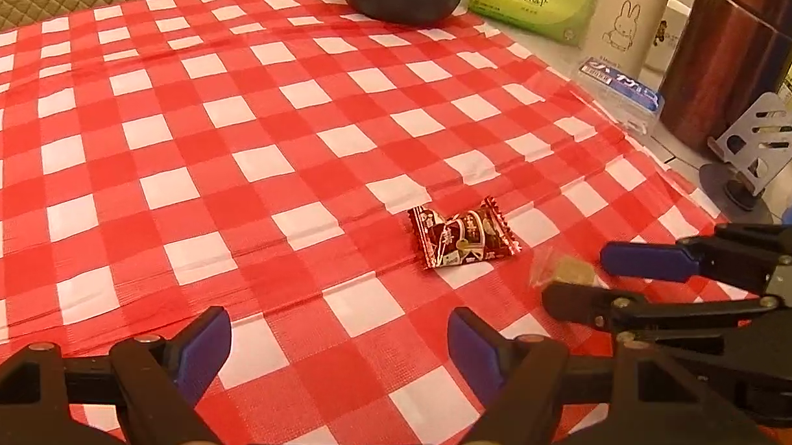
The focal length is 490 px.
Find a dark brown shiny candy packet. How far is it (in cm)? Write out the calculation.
Location: (477, 233)
Edge pixels: (462, 213), (469, 263)
Size in pixels = sqrt((469 - 462)**2 + (263 - 213)**2) = 50 px
True size ~ 2.6 cm
Distance from the camera = focal length * true size / size in pixels = 490 * 2.6 / 50 = 25.5 cm
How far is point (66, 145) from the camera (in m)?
0.263
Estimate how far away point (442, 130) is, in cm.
31.6
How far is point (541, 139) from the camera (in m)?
0.317
